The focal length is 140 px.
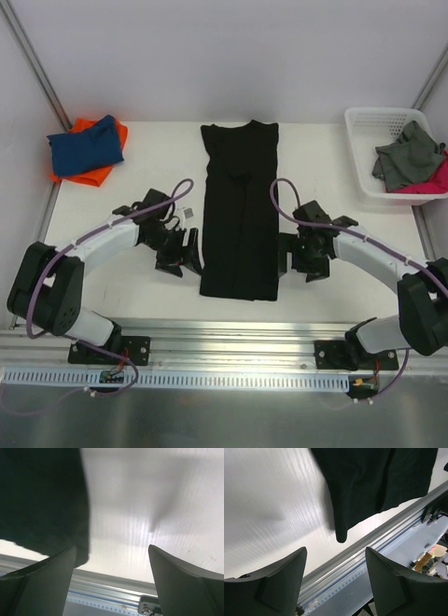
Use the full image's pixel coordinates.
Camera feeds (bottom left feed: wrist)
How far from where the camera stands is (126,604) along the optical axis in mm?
297

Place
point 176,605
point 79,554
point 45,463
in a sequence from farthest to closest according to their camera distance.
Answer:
point 79,554
point 45,463
point 176,605

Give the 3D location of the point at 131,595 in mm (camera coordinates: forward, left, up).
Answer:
(269, -32, -134)

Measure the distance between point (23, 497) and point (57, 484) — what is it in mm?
55

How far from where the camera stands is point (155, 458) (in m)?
0.115

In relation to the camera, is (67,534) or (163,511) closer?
(163,511)

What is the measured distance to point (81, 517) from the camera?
16.7cm

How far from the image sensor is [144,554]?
0.190m

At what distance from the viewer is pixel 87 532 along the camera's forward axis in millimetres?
183

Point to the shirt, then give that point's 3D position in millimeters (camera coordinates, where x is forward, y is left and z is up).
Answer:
(42, 500), at (161, 87, 34)

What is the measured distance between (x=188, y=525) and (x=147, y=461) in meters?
0.081

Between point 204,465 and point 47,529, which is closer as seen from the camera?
point 204,465

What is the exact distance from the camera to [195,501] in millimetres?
131

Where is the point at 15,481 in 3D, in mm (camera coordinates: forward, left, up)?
(152, 112, 53)

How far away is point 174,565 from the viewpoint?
90 millimetres

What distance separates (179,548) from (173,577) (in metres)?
0.091

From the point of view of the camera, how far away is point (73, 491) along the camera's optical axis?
14.6 cm

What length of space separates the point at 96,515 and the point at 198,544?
12.6 cm
